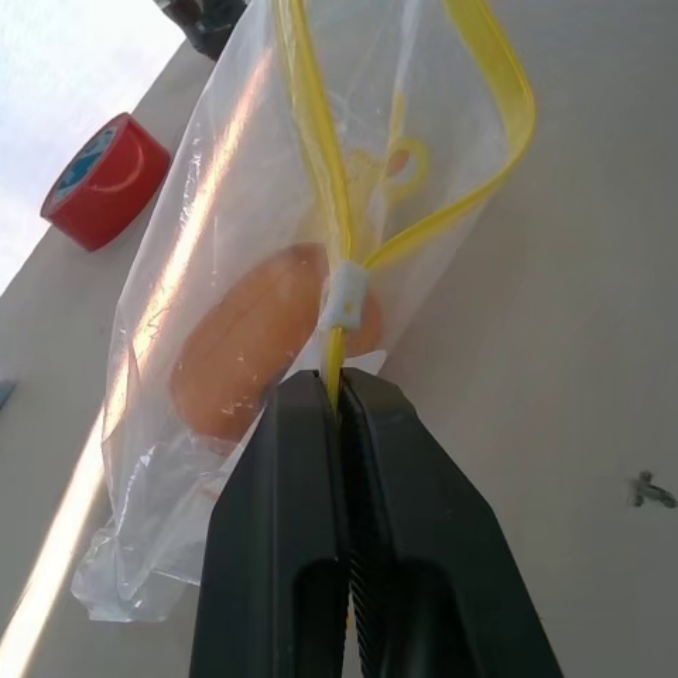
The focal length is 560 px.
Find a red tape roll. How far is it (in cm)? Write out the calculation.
Position in the image: (116, 173)
Opposite edges: (67, 233), (149, 134)
Size in pixels = sqrt((149 - 67)^2 + (233 - 134)^2) = 129 px
True size ≈ 10.5 cm
Depth = focal length * true size / size in pixels = 560 * 10.5 / 129 = 45.6 cm
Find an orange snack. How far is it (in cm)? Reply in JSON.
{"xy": [252, 335], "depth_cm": 16.9}
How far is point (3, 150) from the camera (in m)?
0.775
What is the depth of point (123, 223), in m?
0.444
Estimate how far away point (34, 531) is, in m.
0.272
